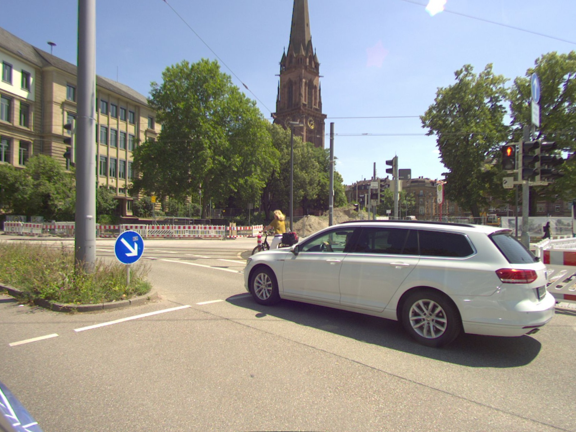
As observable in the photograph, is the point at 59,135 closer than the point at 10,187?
No

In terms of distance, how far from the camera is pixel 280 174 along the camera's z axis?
5106 cm

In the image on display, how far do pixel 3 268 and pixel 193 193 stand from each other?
122 ft

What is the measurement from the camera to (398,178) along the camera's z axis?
11462 mm

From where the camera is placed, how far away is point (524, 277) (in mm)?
3624

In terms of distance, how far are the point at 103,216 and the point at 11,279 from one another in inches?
1286

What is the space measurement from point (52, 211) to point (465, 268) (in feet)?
138

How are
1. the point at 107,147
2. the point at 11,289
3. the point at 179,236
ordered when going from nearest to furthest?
the point at 11,289, the point at 179,236, the point at 107,147

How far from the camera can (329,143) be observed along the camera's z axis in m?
21.7

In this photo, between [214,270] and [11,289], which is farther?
[214,270]

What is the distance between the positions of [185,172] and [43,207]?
1526cm

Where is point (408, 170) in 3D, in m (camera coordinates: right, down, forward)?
(3.85, -1.43, 11.51)

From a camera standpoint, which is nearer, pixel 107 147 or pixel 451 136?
pixel 451 136

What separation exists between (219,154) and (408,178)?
32958mm

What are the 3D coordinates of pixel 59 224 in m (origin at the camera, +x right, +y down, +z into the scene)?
(-21.15, 0.76, 33.11)

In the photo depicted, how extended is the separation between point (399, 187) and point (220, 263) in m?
6.58

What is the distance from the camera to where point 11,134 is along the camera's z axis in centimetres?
4036

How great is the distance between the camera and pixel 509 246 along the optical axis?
12.7 ft

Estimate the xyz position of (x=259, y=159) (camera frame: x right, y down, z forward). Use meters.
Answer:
(-3.48, -6.77, 44.17)

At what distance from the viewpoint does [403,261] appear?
443 centimetres

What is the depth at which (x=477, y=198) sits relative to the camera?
1654 inches

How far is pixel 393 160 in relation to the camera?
11.5m

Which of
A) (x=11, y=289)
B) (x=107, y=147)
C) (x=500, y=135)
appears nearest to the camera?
(x=11, y=289)
